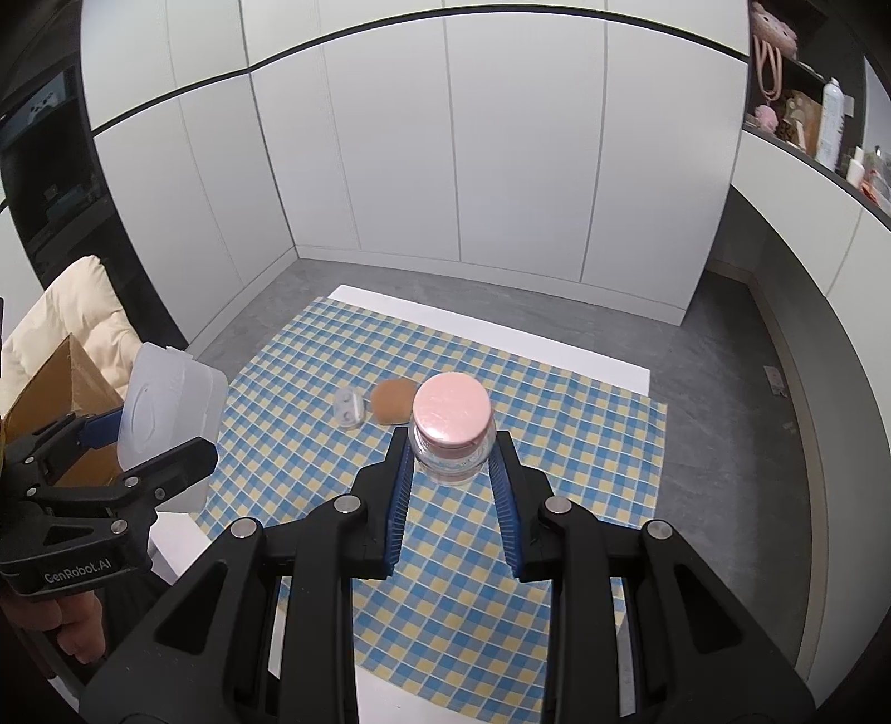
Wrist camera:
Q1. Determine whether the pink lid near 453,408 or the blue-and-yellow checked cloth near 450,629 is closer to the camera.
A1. The pink lid.

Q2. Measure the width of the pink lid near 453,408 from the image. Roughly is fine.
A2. Approx. 2 centimeters.

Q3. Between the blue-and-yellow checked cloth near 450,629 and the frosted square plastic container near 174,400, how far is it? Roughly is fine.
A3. Approx. 29 centimeters.

